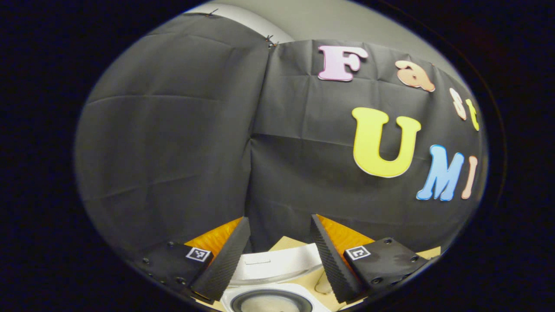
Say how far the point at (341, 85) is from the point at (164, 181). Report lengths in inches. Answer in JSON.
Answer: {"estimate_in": 38.5}
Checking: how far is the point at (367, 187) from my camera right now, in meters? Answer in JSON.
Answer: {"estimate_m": 0.530}
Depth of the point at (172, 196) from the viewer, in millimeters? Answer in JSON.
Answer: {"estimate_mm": 476}
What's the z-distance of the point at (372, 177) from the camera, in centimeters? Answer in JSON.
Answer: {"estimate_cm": 51.8}
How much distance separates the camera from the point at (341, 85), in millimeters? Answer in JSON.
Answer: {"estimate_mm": 548}
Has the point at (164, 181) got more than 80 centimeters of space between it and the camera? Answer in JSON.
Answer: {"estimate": false}
